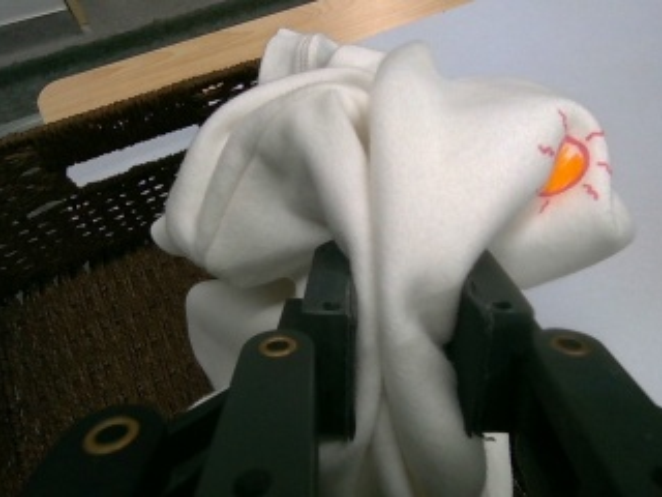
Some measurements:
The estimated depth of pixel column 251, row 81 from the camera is 27 cm.
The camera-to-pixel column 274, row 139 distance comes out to 10 cm.
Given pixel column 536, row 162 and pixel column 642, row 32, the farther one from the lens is pixel column 642, row 32.
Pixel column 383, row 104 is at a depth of 9 cm.
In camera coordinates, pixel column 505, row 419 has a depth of 8 cm.
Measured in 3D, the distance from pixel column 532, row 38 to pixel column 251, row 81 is 34 cm.
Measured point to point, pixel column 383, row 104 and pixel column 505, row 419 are 6 cm apart.
